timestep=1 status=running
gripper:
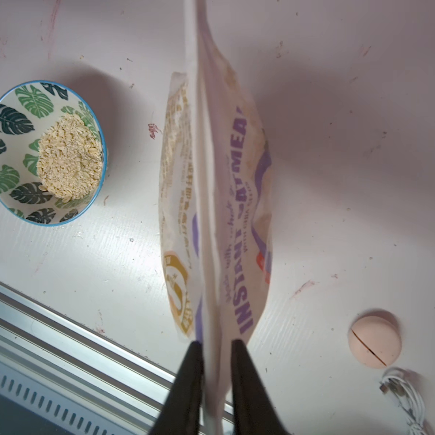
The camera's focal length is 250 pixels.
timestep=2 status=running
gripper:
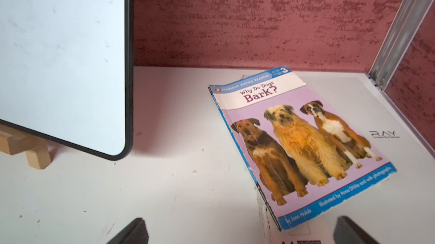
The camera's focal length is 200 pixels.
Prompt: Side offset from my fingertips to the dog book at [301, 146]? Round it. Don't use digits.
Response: Right: three inches.

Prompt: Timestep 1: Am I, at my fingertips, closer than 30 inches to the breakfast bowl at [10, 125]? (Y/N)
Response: Y.

